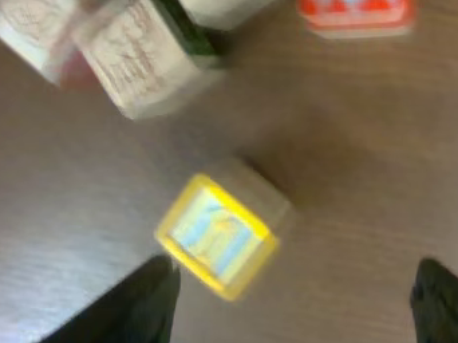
How far forward is the yellow block at (218,235), measured from the fingertips along where the gripper points? No need to be exact. about 0.04 metres
which way to nudge the arm for the yellow block at (218,235), left or right left
